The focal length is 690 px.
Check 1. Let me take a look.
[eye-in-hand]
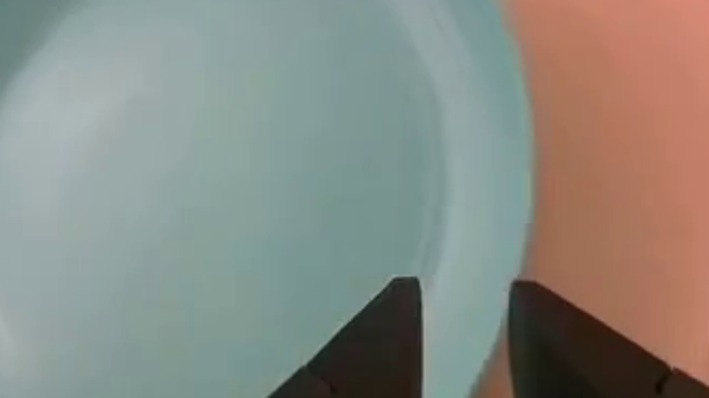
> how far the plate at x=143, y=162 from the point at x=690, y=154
19.9 centimeters
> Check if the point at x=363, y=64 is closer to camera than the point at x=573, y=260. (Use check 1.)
no
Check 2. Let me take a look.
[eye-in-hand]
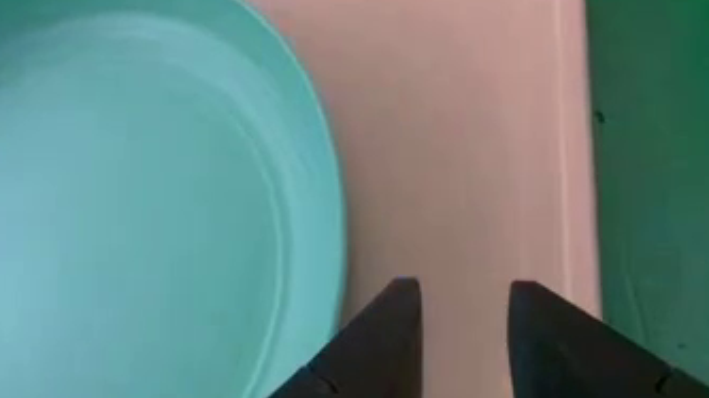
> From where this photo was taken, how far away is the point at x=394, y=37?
29.2 centimeters
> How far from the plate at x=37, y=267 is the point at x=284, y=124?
12.0 centimeters
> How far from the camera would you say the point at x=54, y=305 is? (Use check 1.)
26.8 centimeters
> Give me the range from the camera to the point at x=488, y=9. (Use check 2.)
28.4 centimeters
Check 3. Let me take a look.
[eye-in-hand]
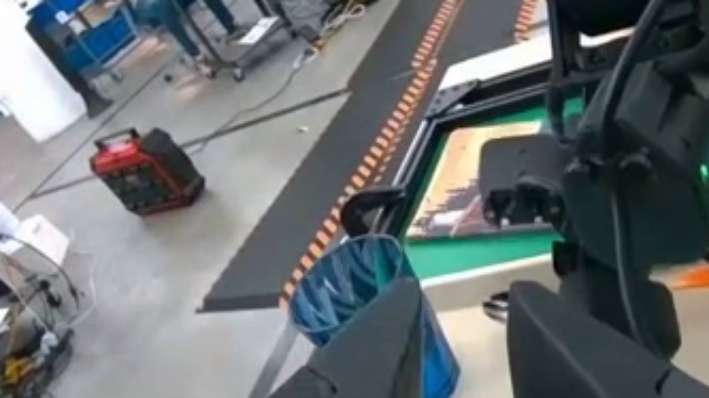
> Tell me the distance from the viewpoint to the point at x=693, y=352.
46.5 centimeters
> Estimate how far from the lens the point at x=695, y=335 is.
47.6 centimeters
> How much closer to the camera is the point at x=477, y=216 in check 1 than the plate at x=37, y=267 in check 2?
7.6 centimeters
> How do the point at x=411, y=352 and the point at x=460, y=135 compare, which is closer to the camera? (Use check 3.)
the point at x=411, y=352
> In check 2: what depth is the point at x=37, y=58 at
33.4 centimeters
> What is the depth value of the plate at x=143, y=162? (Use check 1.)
27.3 centimeters
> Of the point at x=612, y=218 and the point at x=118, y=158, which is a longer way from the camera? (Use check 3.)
the point at x=118, y=158
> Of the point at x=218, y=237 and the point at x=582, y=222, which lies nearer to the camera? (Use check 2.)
the point at x=582, y=222
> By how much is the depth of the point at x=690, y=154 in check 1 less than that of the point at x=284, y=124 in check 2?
6.0 centimeters
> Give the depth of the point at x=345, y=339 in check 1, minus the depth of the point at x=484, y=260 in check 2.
-16.4 centimeters
